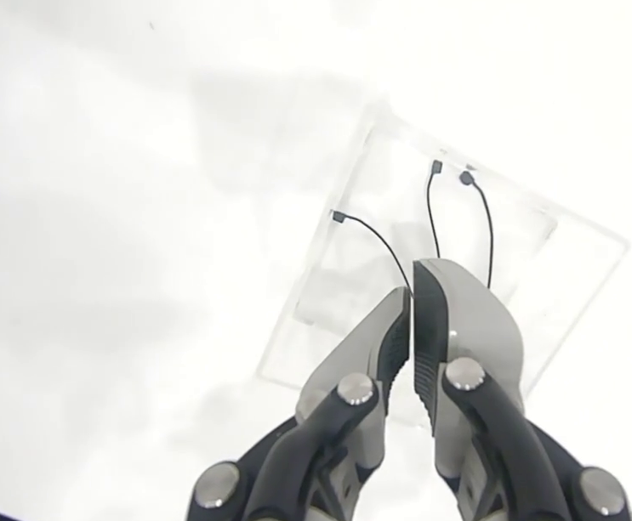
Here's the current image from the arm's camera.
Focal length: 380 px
When the point at column 25, row 316 and the point at column 42, row 127 are compared by distance to the camera, the closer is the point at column 42, row 127.
The distance between the lens and the point at column 236, row 178 is six inches.
Judging by eye, the point at column 570, row 237 is six inches from the camera.
